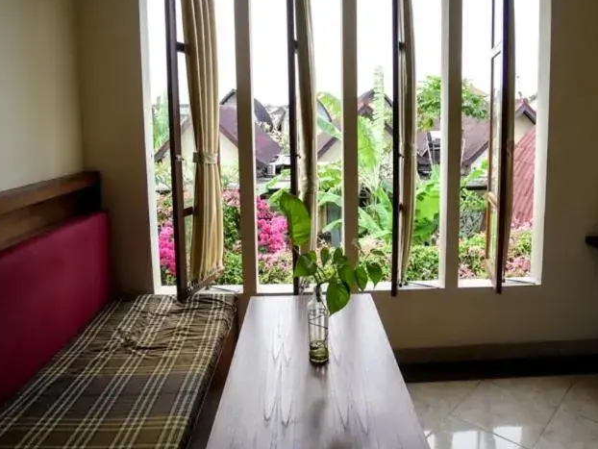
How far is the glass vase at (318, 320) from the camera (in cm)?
142.3
